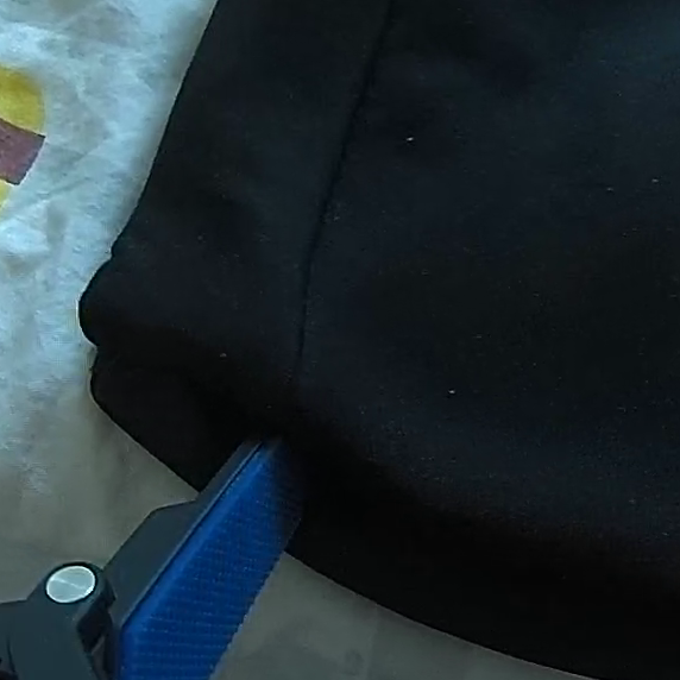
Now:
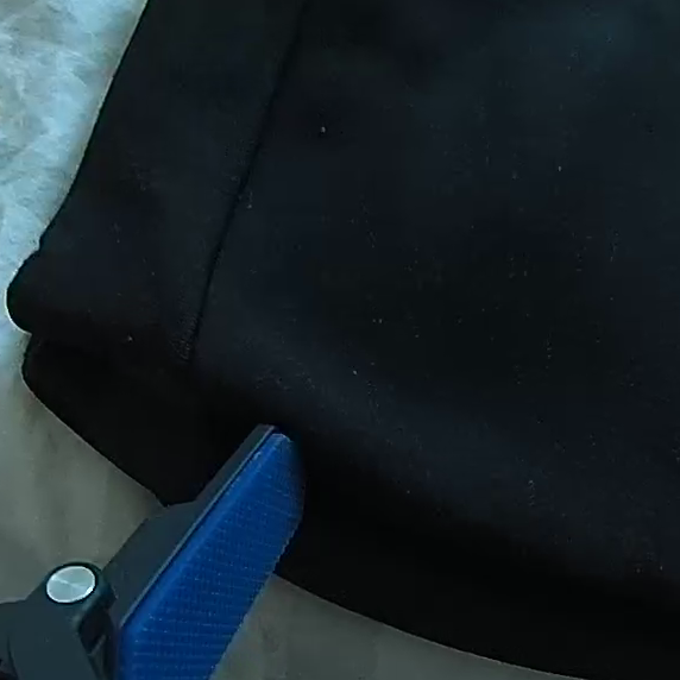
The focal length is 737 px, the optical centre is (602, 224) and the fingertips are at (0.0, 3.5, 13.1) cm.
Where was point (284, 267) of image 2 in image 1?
[377, 282]
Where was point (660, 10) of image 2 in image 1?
out of view
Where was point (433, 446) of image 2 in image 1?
[530, 467]
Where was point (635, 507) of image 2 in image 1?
out of view
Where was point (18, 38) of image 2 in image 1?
[76, 39]
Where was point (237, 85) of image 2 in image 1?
[318, 90]
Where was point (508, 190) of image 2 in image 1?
[599, 202]
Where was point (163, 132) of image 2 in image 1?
[241, 139]
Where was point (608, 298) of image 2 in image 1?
out of view
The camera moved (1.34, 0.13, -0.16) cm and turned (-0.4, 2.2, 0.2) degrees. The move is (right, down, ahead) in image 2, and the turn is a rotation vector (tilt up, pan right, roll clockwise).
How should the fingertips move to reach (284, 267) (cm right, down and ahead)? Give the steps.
In image 1: (377, 282)
Lens distortion: too large to triangulate
Depth by eye ≈ 12.8 cm
Right of the camera ≈ -5.9 cm
Down from the camera ≈ 0.8 cm
Offset = (right, down, depth) − fingertips = (-5.9, 0.8, 12.8) − (0.0, 3.5, 13.1) = (-5.9, -2.7, -0.3) cm
Between the fingers? no
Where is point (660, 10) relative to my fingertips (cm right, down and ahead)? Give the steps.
In image 1: out of view, so can't triangulate
Depth by eye ≈ 19.3 cm
Right of the camera ≈ 1.6 cm
Down from the camera ≈ -5.8 cm
Offset = (right, down, depth) − fingertips = (1.6, -5.8, 19.3) − (0.0, 3.5, 13.1) = (1.6, -9.3, 6.2) cm
Between the fingers? no
